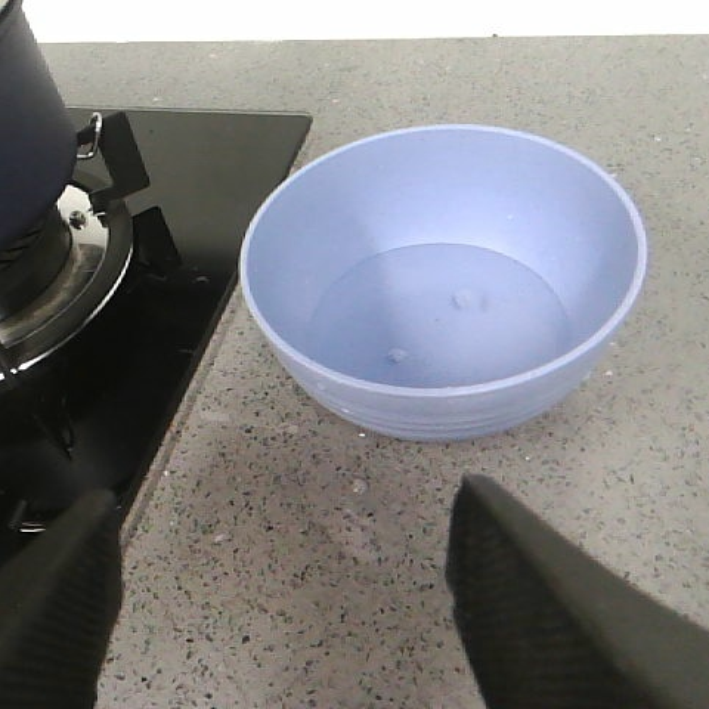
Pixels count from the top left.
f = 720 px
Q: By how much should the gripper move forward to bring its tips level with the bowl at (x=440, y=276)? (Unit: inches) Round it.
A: 9
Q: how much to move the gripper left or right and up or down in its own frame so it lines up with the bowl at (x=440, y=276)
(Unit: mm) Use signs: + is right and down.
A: +75, +21
